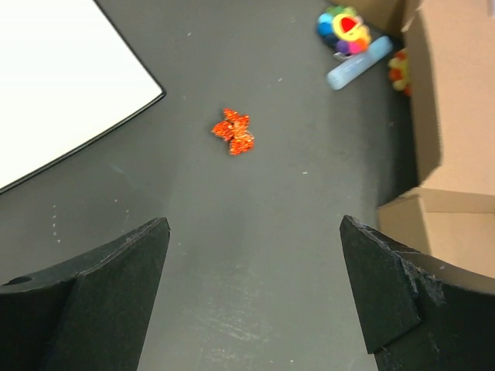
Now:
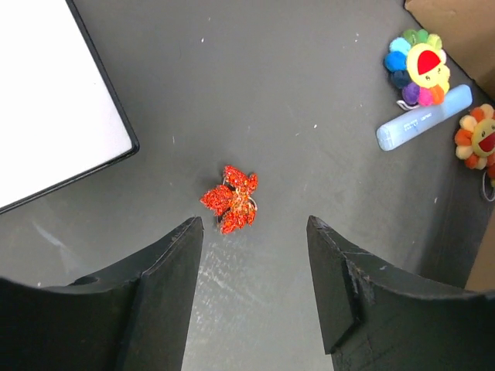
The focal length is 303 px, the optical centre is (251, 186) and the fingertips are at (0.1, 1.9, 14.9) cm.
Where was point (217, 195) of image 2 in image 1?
[223, 128]
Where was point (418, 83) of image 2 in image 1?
[346, 39]
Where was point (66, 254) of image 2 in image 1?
[128, 178]
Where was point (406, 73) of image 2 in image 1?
[334, 34]
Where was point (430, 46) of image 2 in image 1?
[347, 14]
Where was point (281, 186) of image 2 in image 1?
[267, 122]
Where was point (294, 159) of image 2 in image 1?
[271, 103]
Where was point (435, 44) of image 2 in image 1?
[351, 12]
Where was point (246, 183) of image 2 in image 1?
[241, 120]
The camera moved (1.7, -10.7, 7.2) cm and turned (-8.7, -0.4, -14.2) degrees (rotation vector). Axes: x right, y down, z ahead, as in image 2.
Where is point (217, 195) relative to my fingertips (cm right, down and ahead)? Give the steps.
In image 1: (223, 128)
Lens distortion: small
With the camera's turn undone = (223, 128) rotated by (8.7, 0.4, 14.2) degrees = (246, 74)
Disparity in y = 74 − 195 = -121 px
Pixels from centre = 74 − 186 = -112 px
Depth = (focal length × move down − pixels from centre × move ahead) ÷ disparity = (303 × (-10.7) − (-112) × 7.2) ÷ (-121) = (-3242.1 − (-806.4)) ÷ (-121) = -2435.7 ÷ (-121) = 20.1 cm
Right of the camera = (x − centre x) × depth ÷ focal length = (217 − 251) × 20.1 ÷ 303 = -2.3 cm
Down from the camera = (y − centre y) × depth ÷ focal length = (195 − 186) × 20.1 ÷ 303 = 0.6 cm
Offset = (right, down, depth) − fingertips = (-2.3, 0.6, 20.1) − (0.1, 1.9, 14.9) = (-2.4, -1.3, 5.2) cm
Is that point where the fingertips would close? no
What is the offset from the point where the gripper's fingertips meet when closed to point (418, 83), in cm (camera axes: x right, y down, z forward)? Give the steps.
In image 1: (346, 39)
Lens distortion: small
With the camera's turn undone = (346, 39) rotated by (8.7, 0.4, 14.2) degrees = (399, 9)
Disparity in y = 9 − 83 = -74 px
Pixels from centre = 9 − 186 = -177 px
Depth = (focal length × move down − pixels from centre × move ahead) ÷ disparity = (303 × (-10.7) − (-177) × 7.2) ÷ (-74) = (-3242.1 − (-1274.4)) ÷ (-74) = -1967.7 ÷ (-74) = 26.6 cm
Right of the camera ≈ 14.9 cm
Down from the camera ≈ -9.1 cm
Offset = (right, down, depth) − fingertips = (14.9, -9.1, 26.6) − (0.1, 1.9, 14.9) = (14.8, -11.0, 11.7) cm
Is that point where the fingertips would close? no
